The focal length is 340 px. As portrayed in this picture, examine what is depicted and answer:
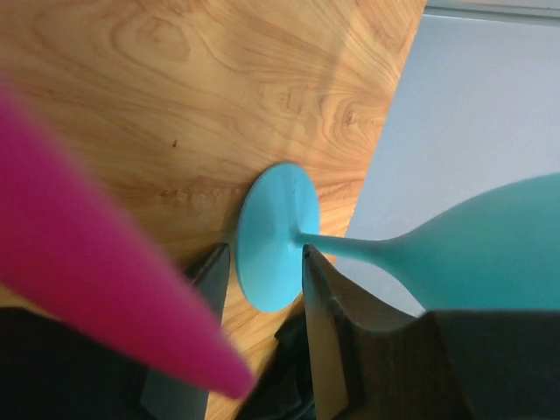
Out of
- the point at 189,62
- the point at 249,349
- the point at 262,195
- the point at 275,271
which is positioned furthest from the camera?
the point at 249,349

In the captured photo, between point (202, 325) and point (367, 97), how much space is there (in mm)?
194

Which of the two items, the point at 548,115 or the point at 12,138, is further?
the point at 548,115

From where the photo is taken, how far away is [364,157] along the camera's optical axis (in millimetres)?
281

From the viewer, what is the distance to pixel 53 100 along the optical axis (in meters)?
0.07

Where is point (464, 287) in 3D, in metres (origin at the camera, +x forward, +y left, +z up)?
(0.105, -0.058, -0.025)

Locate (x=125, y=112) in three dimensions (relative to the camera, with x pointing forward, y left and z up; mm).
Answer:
(89, 40, 25)

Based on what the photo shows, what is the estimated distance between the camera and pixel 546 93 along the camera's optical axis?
28.4cm

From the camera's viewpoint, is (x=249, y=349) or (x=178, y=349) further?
(x=249, y=349)

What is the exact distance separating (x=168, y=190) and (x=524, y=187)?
0.12m

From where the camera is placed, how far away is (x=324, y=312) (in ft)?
0.26

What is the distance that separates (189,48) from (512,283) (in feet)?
0.38

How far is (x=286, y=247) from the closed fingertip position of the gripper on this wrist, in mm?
44

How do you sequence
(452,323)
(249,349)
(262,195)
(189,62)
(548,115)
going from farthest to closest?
(548,115) → (249,349) → (262,195) → (189,62) → (452,323)

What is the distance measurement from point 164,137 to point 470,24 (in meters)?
0.33

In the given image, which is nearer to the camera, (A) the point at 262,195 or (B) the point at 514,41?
(A) the point at 262,195

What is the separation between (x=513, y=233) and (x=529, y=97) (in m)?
0.26

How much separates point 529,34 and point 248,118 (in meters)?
0.29

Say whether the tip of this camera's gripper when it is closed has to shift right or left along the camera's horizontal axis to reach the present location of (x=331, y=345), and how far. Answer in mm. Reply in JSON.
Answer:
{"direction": "right", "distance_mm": 18}

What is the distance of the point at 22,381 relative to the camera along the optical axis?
3.5 centimetres

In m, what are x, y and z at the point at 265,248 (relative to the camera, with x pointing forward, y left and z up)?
(0.173, 0.006, -0.020)

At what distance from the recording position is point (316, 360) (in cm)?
9.6

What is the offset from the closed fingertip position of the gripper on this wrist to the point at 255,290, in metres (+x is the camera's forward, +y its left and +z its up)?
(0.028, 0.005, -0.023)

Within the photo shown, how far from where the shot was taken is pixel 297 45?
0.14m

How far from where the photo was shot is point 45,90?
7.2cm

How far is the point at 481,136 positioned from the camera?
309 mm

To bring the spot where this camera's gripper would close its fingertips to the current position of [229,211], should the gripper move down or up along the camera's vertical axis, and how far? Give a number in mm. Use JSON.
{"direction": "up", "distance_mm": 18}
